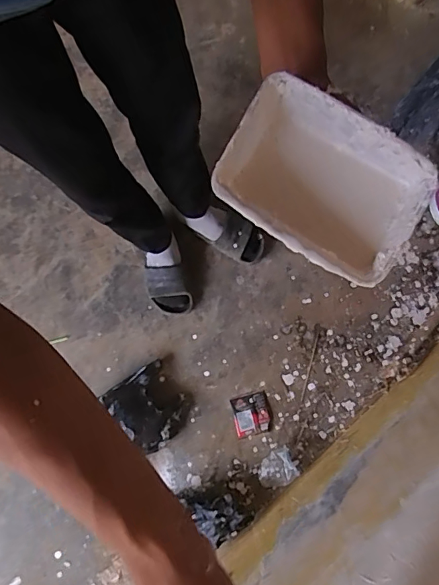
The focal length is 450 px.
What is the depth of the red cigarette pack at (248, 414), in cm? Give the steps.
Edge pixels: (247, 394), (257, 434)
Physical size ≈ 10.2 cm
Size in pixels = √((257 − 247)² + (434 − 394)²) = 41 px
Distance = focal length × physical size / size in pixels = 450 × 10.2 / 41 = 112.0 cm
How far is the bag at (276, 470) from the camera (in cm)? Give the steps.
Edge pixels: (260, 483), (296, 462)
Physical size ≈ 9.8 cm
Size in pixels = √((296 − 260)² + (483 − 462)²) = 42 px
Distance = focal length × physical size / size in pixels = 450 × 9.8 / 42 = 105.0 cm
